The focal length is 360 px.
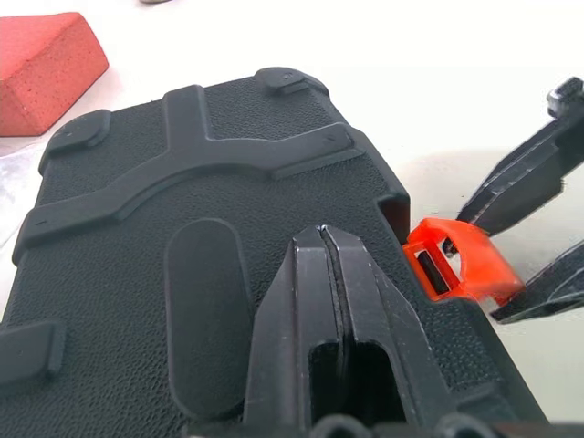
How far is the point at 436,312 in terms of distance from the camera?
0.090m

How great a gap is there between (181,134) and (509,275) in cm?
13.1

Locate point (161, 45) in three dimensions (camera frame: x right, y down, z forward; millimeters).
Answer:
(-130, -177, 355)

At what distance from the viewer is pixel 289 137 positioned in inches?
5.41

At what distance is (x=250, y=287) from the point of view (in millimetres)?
97

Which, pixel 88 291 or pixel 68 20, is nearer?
pixel 88 291

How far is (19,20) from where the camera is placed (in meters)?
0.296

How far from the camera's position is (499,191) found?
13.2 centimetres

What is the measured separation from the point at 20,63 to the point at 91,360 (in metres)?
0.272

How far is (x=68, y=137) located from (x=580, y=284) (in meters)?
0.199

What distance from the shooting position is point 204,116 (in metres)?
0.153

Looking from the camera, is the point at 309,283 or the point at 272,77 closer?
the point at 309,283

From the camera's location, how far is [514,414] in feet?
0.244

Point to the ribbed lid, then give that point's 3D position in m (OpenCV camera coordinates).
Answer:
(183, 183), at (-0.038, -0.014, 0.129)

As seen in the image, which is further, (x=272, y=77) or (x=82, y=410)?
(x=272, y=77)

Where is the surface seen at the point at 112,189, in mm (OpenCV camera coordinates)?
(-65, -12, 130)

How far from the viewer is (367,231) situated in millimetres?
108

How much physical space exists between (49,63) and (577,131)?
1.137ft
